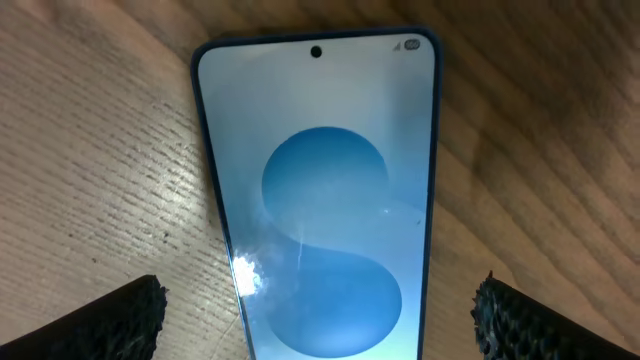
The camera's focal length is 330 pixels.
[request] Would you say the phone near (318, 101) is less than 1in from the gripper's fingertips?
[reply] nope
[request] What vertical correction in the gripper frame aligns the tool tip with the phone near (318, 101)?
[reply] up: 1.9in
